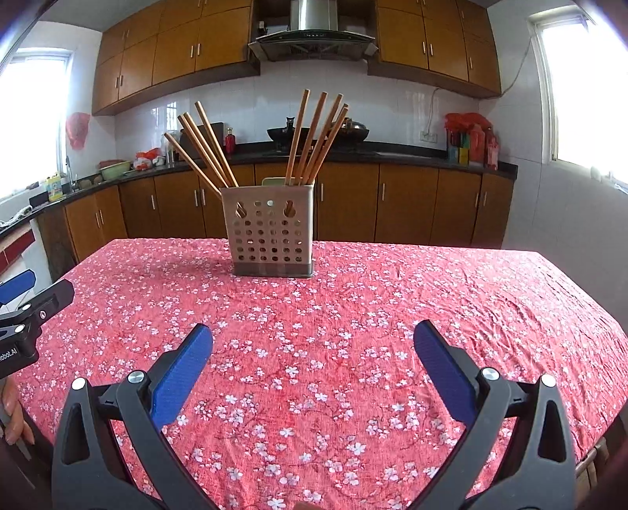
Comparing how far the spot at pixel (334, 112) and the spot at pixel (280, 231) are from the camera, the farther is the spot at pixel (280, 231).
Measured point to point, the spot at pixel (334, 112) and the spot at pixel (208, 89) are 206.6 centimetres apart.
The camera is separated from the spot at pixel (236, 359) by 22.3 centimetres.
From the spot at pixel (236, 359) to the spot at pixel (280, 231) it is 18.6 centimetres.
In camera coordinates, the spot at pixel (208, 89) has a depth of 158.3 centimetres.
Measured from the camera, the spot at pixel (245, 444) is 14.1 centimetres away.
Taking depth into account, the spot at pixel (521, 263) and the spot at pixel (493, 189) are 136.9 centimetres apart.
